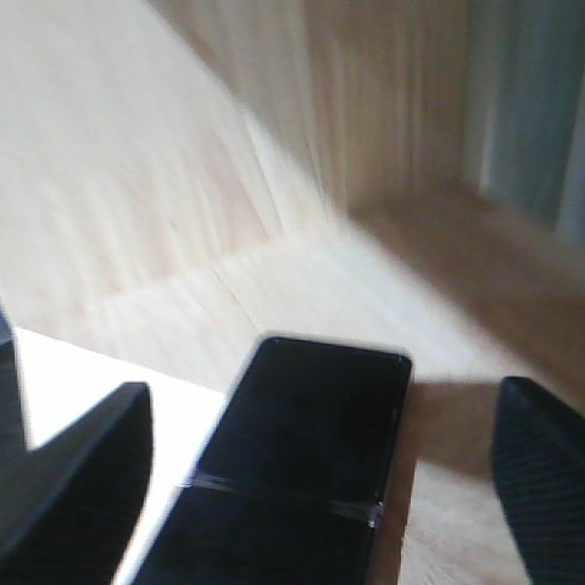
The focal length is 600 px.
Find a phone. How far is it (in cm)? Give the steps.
Position in the image: (280, 508)
Edge pixels: (201, 455), (384, 493)
Apparent span = sqrt((384 - 201)**2 + (493 - 455)**2) = 187 px
Real span ~ 7.8 cm
Distance = focal length * real span / apparent span = 600 * 7.8 / 187 = 25.0 cm
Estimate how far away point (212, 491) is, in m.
0.239
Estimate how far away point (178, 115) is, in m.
0.310
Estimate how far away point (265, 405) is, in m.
0.275
